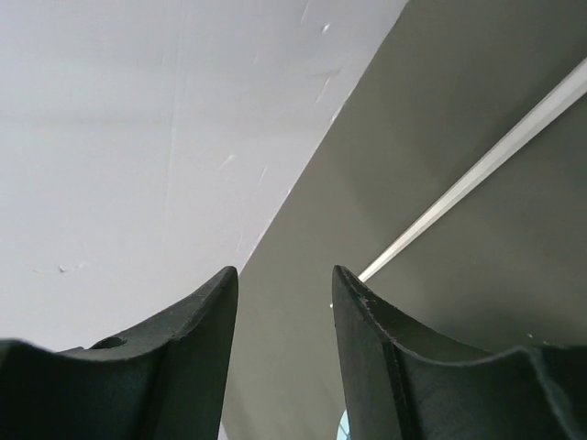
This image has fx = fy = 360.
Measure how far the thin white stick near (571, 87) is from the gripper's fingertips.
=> 11.9 cm
